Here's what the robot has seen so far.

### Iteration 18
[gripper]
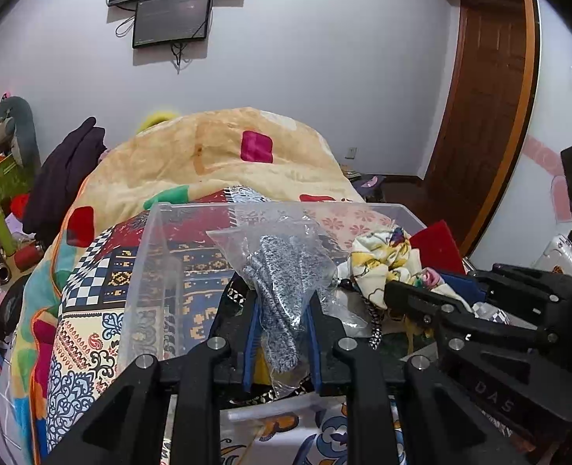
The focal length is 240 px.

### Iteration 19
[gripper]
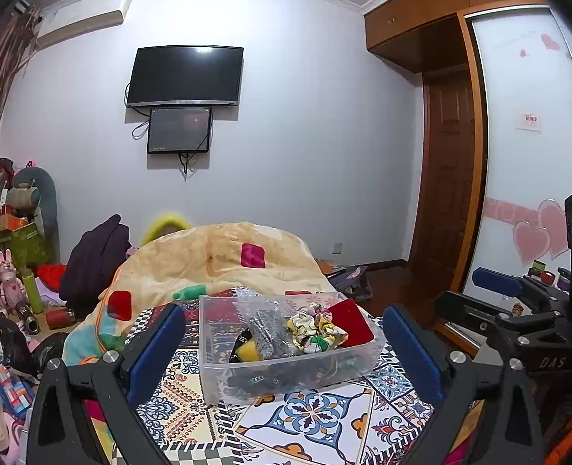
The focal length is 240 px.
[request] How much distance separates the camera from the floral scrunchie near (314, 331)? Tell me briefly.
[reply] 0.288 metres from the camera.
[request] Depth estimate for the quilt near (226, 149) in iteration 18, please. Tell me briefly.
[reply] Depth: 0.541 metres.
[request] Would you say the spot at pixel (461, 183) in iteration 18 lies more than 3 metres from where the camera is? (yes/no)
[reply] No
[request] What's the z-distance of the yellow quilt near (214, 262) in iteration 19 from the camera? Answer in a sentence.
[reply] It's 0.736 metres away.
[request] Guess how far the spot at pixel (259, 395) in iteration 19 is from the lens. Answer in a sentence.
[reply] It's about 0.253 metres away.
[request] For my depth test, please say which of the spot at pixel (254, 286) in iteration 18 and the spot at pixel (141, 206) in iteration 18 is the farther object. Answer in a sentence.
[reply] The spot at pixel (141, 206) in iteration 18 sits farther back.
